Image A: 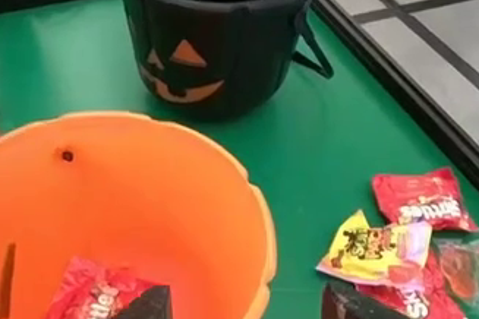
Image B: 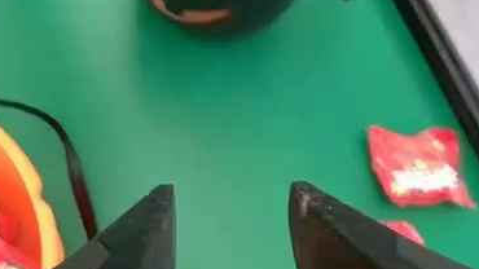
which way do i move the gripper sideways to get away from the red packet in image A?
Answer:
Right
